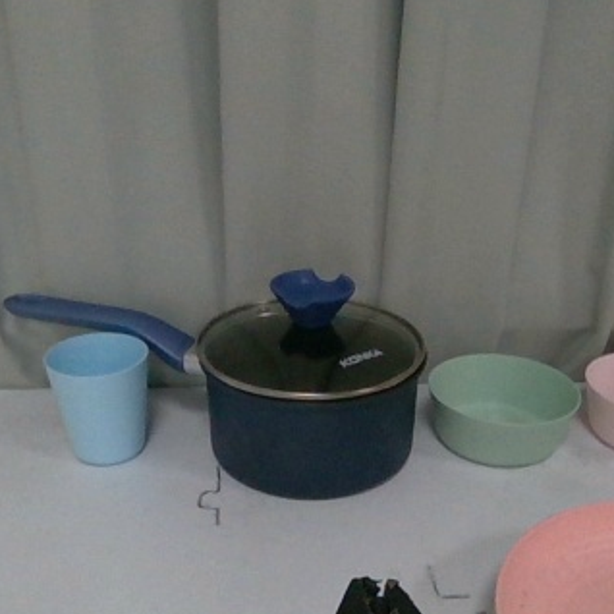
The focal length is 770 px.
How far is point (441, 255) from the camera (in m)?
0.616
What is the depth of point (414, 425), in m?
0.588
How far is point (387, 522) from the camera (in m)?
0.537
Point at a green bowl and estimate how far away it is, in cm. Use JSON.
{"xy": [518, 396], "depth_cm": 65.3}
